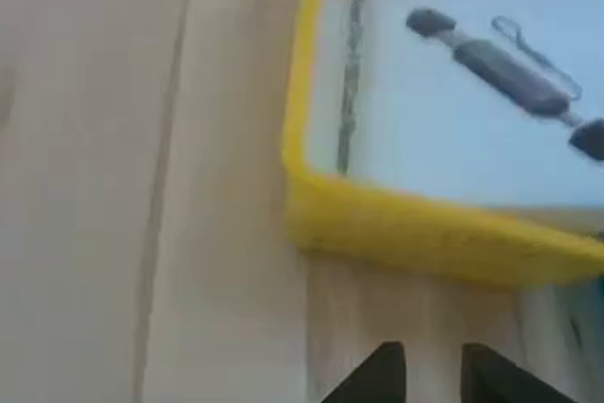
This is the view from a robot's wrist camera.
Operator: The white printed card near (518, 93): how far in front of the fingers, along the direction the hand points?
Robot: Roughly 0.078 m ahead of the tips.
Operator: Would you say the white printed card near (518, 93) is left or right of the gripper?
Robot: That's right.
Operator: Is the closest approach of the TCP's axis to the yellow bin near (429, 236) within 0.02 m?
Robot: yes
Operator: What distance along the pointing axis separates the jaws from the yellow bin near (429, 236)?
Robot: 0.054 m ahead.
